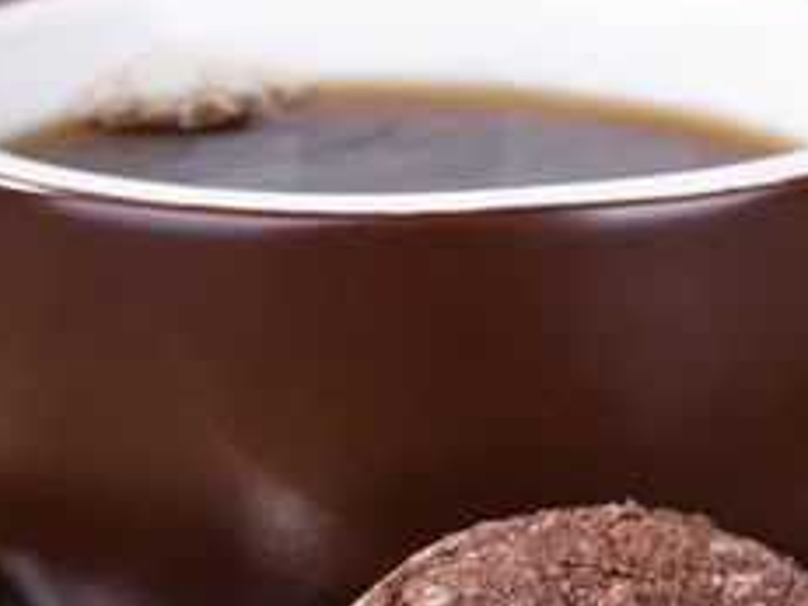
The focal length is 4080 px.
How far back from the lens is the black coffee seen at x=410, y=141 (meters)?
0.38 m.
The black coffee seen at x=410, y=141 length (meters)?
0.07 m.
